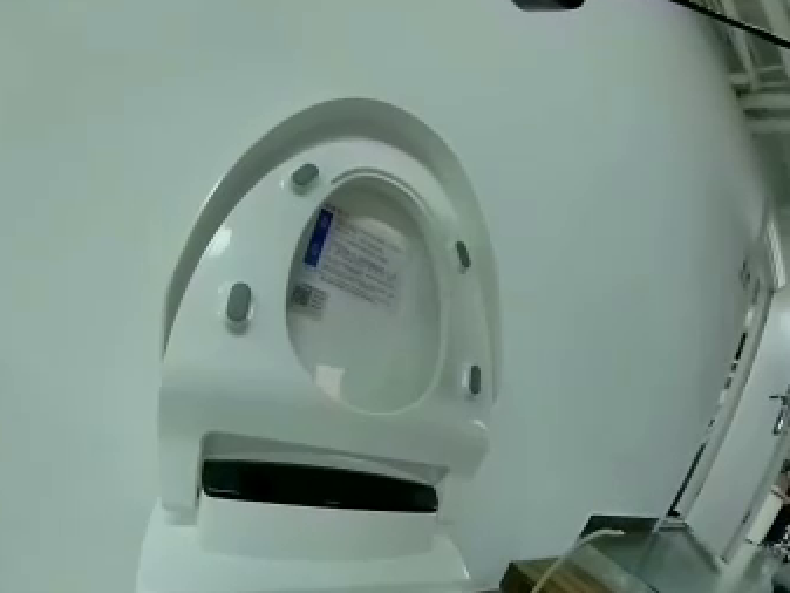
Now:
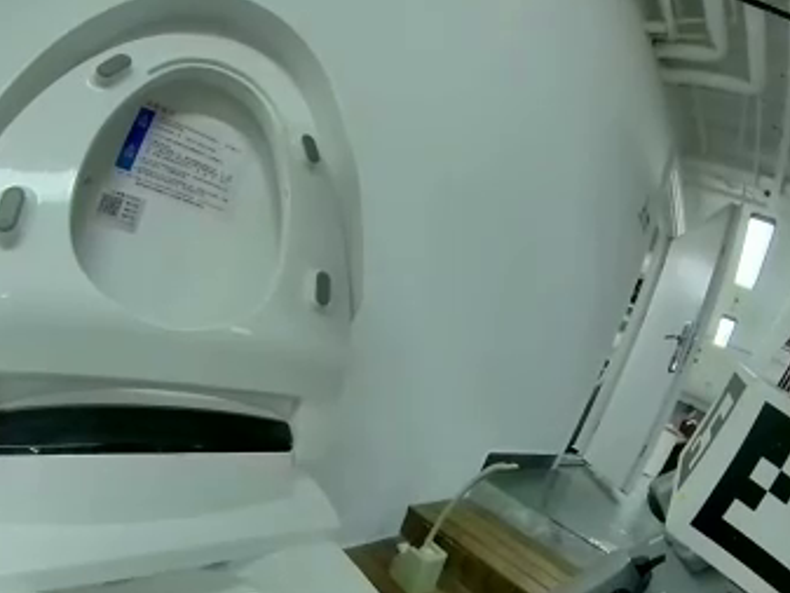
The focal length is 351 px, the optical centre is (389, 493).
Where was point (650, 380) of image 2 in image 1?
[755, 440]
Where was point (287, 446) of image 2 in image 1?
[433, 508]
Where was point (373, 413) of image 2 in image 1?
[488, 474]
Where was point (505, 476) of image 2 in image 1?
[608, 541]
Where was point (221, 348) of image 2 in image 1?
[395, 427]
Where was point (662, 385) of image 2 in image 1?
[768, 445]
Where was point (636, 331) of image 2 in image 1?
[741, 388]
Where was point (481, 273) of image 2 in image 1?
[592, 344]
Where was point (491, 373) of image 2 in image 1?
[598, 438]
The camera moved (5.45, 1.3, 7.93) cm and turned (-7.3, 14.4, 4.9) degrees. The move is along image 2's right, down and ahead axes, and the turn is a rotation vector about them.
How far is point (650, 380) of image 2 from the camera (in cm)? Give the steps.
In image 1: (755, 440)
Lens distortion: too large to triangulate
Estimated depth ≈ 204.7 cm
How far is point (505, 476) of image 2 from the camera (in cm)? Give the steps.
In image 1: (608, 541)
Lens distortion: too large to triangulate
Estimated depth ≈ 143.7 cm
